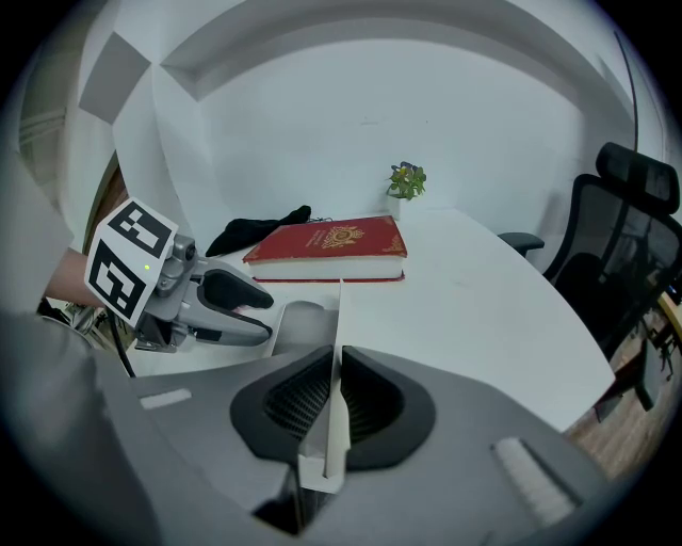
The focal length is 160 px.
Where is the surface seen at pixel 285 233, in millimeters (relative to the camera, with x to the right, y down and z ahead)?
(-120, -83, 344)

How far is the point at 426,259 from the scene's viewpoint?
0.878ft

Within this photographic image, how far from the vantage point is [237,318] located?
14.4 cm

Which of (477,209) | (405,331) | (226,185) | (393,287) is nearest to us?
(405,331)

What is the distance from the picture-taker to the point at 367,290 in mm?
233

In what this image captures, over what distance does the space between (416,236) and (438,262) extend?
0.11 metres

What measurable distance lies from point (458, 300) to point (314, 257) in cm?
21.1

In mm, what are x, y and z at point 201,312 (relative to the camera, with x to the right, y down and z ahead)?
(-128, 40, 121)

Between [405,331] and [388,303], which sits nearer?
[405,331]

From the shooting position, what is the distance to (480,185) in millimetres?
401

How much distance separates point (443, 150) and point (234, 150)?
0.69 m

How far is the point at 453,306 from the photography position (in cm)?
18.0

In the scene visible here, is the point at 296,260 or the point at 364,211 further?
the point at 364,211

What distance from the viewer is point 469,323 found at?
15.5 centimetres

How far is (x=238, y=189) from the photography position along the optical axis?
0.51 metres

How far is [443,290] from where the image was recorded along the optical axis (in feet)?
0.67

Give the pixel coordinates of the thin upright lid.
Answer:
[338,321]

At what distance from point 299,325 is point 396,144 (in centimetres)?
52.7
